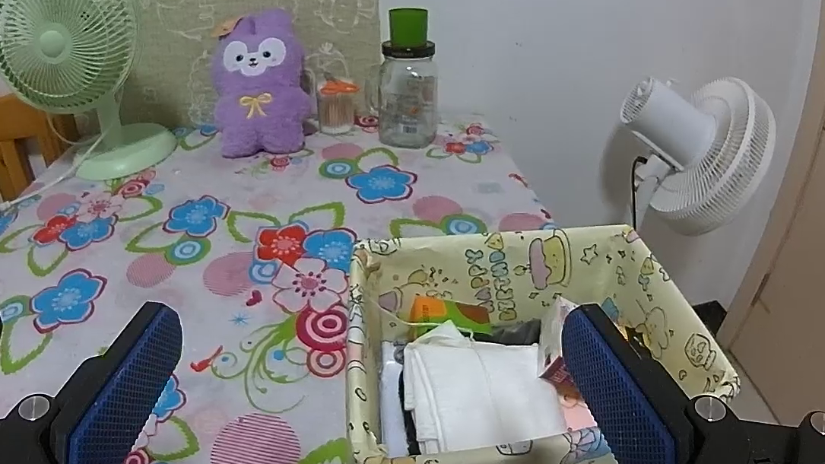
Question: Relative to where the white floor fan is, is the box at (515, 273) farther from the lens or closer to it?
Answer: Closer.

Question: Taking the plush toy as the fixed target, in which direction, right or left, must the box at (515, 273) travel within the frame?
Answer: Left.

Question: From the camera's view, to reach the box at (515, 273), which way must the white floor fan travel horizontally?
Answer: Left.

